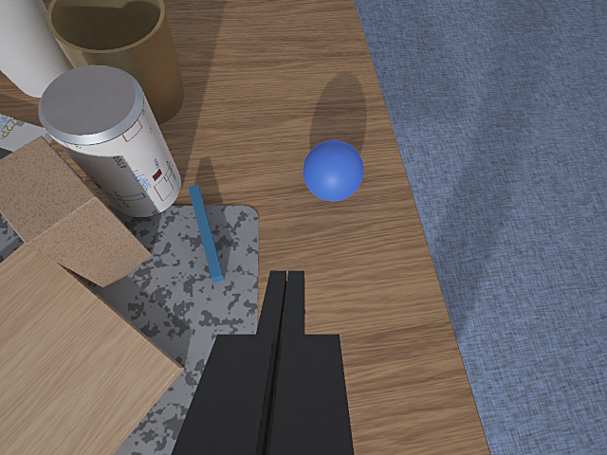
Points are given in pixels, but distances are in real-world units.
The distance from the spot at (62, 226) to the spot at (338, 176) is 20.5 centimetres.
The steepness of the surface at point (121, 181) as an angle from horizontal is 90°.
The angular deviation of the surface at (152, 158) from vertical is 0°.
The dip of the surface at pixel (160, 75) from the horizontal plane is 88°.
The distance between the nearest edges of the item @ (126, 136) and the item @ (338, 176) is 11.5 centimetres.
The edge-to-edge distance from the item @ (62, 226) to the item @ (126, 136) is 0.4 centimetres.
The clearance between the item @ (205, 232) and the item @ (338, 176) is 9.5 centimetres.
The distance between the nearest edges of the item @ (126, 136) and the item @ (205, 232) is 1.0 centimetres.
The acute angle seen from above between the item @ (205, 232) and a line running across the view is 71°.
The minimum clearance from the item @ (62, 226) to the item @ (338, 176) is 15.1 centimetres.
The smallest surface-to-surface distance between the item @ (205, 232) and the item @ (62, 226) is 4.6 centimetres.
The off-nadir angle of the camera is 23°.
